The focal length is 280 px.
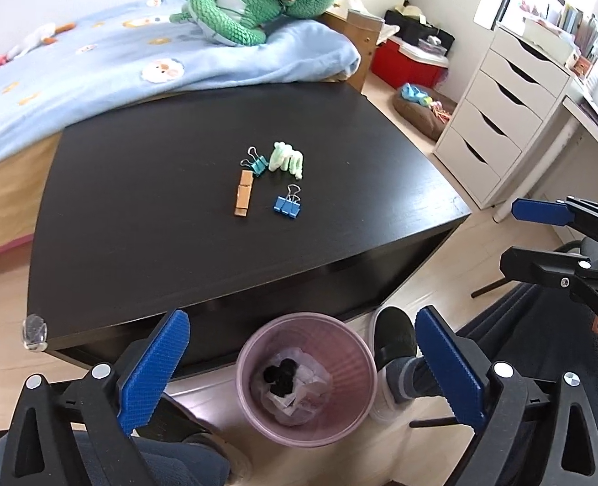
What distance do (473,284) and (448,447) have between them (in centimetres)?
50.9

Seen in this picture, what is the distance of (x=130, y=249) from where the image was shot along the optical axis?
25.0cm

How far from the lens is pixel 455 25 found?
1128mm

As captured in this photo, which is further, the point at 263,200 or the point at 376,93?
the point at 376,93

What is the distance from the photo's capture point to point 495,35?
1.987ft

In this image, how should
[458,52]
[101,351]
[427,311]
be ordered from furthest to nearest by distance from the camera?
1. [458,52]
2. [101,351]
3. [427,311]

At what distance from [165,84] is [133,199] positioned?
0.26 metres

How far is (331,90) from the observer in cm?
50.2

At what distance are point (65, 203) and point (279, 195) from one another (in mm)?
280

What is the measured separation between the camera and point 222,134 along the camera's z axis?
37.0cm

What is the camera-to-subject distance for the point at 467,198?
1.01 metres

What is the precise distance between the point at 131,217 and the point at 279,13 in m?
0.57

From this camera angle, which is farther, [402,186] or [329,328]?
[329,328]

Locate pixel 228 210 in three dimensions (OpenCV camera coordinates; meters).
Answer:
(-0.077, -0.035, 0.297)

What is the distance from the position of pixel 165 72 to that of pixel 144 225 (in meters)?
0.33

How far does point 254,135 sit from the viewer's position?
37.8 cm

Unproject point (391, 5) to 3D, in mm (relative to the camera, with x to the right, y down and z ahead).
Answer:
(585, -1494, 1230)

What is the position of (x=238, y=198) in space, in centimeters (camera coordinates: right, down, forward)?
(-6.5, -4.7, 29.3)

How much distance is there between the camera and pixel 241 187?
303 millimetres

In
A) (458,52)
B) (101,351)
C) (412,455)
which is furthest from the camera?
(458,52)

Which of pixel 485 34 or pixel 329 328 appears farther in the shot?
pixel 485 34

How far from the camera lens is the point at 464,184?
1.02 metres

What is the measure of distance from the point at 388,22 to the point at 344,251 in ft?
5.81
